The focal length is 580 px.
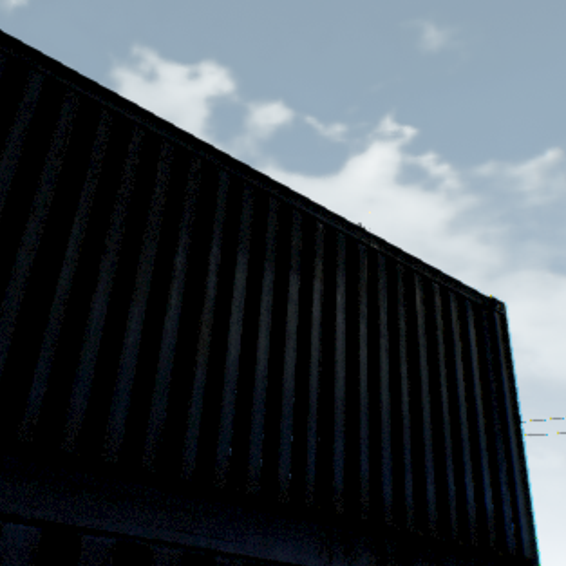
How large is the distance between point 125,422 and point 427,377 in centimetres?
347

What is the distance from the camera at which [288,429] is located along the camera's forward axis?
15.7 feet

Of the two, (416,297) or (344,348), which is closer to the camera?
(344,348)

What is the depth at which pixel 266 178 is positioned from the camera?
17.9 ft

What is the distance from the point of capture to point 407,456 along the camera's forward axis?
5704 millimetres

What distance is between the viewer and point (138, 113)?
4.57m

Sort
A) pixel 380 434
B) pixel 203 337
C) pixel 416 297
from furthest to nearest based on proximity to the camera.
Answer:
pixel 416 297 > pixel 380 434 > pixel 203 337

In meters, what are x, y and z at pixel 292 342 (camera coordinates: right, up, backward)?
(0.05, -0.50, -5.09)

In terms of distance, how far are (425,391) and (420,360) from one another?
0.30 meters

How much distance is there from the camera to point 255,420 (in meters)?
4.58

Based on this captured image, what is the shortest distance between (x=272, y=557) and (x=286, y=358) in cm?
249

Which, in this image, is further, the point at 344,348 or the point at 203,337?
the point at 344,348

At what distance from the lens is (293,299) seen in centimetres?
525

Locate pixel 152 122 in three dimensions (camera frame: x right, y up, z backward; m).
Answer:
(-1.08, 1.34, -4.66)

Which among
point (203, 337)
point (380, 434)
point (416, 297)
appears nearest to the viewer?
point (203, 337)

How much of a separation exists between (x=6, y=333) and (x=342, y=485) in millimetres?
3024

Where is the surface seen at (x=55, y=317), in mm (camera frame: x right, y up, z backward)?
(-1496, -235, -3625)

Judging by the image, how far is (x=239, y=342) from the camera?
468 cm

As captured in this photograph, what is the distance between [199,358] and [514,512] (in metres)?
3.99

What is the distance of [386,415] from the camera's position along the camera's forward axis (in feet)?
18.6

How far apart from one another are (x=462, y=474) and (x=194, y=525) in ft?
14.6

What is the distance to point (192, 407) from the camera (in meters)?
4.19

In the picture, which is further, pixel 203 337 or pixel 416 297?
pixel 416 297
